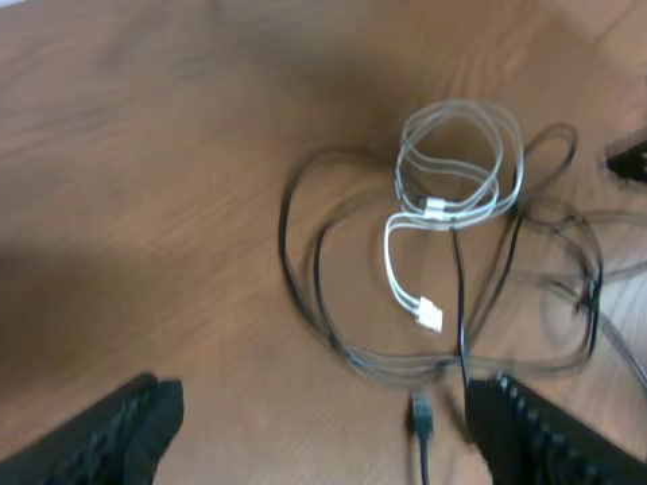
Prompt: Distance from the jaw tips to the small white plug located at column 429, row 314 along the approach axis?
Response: about 237 millimetres

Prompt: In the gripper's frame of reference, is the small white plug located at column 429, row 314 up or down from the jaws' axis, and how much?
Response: down 146 millimetres

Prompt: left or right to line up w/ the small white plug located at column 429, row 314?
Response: right

